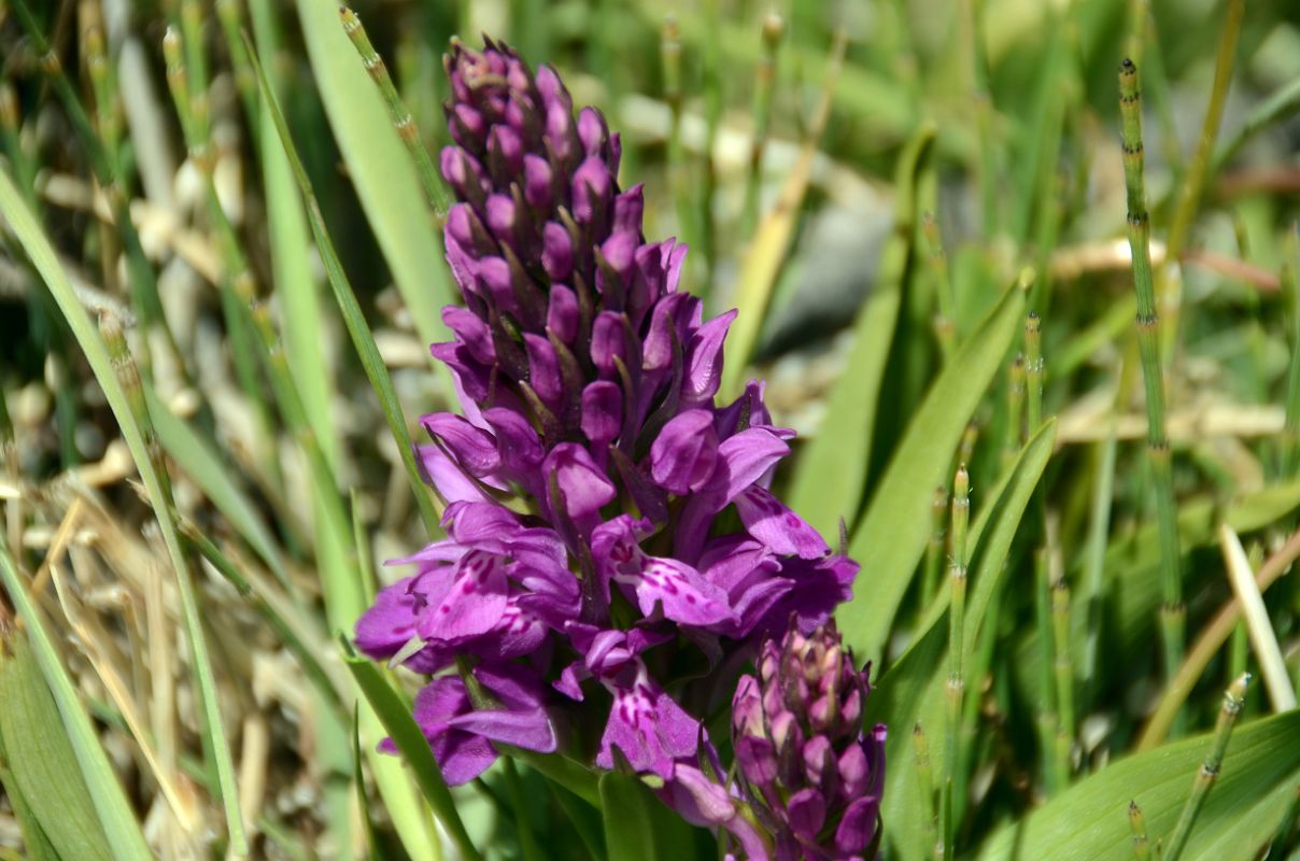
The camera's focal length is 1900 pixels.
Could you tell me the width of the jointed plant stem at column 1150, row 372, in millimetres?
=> 2 mm.
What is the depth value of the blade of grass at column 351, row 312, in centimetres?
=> 24.2 cm.
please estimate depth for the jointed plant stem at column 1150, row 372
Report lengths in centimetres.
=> 25.7 cm.
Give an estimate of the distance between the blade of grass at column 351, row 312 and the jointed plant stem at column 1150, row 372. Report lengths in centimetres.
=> 10.7 cm.
